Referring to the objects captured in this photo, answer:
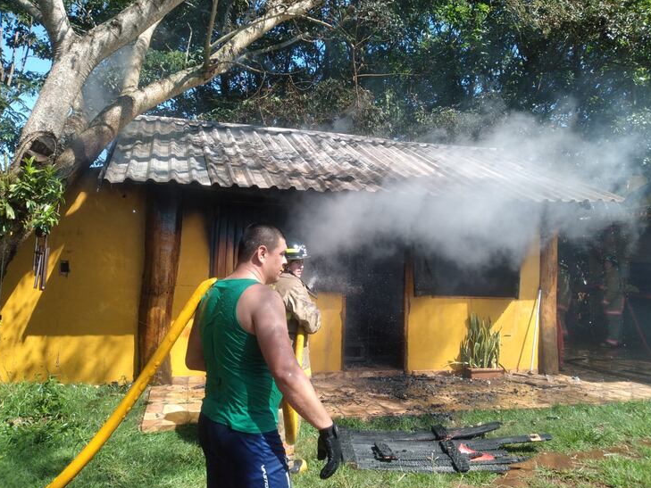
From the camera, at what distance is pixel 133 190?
6940 mm

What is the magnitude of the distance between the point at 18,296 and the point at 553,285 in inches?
318

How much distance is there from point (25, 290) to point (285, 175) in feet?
12.0

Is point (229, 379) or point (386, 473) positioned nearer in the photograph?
point (229, 379)

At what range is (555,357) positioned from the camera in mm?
8541

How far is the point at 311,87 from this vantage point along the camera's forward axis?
43.0 feet

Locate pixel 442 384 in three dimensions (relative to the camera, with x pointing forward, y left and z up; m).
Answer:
(7.59, -1.75, -2.10)

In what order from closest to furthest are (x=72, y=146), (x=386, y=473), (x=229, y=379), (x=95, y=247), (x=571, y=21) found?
1. (x=229, y=379)
2. (x=386, y=473)
3. (x=72, y=146)
4. (x=95, y=247)
5. (x=571, y=21)

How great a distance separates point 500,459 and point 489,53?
13.0 metres

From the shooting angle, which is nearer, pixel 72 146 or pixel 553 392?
pixel 72 146

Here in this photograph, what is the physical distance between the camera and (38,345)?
260 inches

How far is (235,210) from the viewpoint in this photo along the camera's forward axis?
23.8ft

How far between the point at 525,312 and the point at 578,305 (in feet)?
17.1

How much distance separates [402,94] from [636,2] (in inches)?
240

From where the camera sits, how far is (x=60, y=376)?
6.65m

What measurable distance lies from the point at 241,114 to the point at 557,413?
395 inches

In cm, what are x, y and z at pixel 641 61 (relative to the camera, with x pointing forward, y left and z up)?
(1322, -830, 481)

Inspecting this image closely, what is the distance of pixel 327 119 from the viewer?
12867mm

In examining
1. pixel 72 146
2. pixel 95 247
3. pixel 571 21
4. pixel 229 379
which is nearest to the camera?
pixel 229 379

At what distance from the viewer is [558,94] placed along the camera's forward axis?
15111 mm

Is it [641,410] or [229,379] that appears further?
[641,410]

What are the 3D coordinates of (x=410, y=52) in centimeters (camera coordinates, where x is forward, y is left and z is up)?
(1519, -254, 576)

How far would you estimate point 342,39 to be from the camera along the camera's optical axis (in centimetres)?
1420
